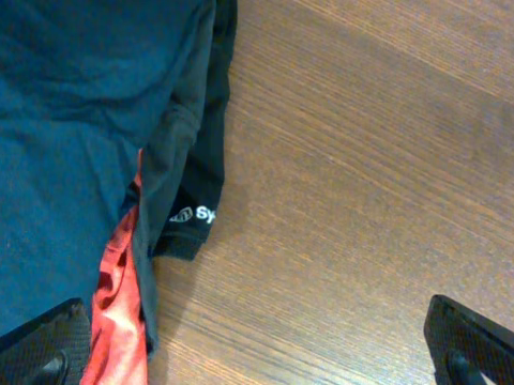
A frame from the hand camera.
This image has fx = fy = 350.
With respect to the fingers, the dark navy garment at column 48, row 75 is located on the left.
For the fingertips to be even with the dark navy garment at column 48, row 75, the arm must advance 14.8 cm.
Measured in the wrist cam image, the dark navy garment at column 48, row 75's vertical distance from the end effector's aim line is 4.5 cm up.
